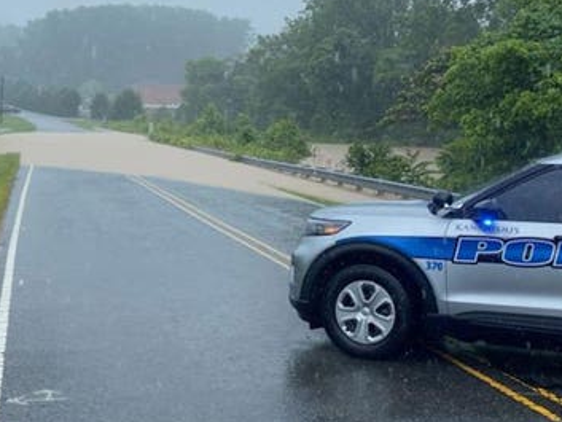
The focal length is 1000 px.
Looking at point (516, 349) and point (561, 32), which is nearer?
point (516, 349)

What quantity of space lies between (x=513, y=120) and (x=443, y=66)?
64.5ft

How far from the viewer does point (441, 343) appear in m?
8.94

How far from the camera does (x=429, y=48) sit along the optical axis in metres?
72.7

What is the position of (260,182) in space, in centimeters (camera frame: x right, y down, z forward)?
(-70, -99, 3435)

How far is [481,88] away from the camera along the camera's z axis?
79.8ft

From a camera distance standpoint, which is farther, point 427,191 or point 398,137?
point 398,137

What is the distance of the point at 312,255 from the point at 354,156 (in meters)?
26.7

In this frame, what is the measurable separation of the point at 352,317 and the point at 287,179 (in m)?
28.7

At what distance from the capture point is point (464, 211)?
782 centimetres

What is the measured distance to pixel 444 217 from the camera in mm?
7914

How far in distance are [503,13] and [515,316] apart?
47.1 meters

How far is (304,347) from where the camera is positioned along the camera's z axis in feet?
28.6

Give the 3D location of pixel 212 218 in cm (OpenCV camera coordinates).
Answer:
(-139, 16, 2064)

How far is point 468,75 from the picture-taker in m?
24.4

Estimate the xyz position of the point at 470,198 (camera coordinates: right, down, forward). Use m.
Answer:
(1.52, -0.10, 7.89)

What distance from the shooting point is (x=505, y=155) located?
79.1 feet

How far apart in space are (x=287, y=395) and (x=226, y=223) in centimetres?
1249

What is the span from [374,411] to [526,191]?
7.08ft

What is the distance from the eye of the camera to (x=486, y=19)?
69626 millimetres

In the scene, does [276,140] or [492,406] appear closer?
[492,406]

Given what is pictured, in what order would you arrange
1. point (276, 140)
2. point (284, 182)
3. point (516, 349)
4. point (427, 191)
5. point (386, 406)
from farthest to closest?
point (276, 140), point (284, 182), point (427, 191), point (516, 349), point (386, 406)

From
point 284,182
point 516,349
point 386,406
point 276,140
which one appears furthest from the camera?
point 276,140
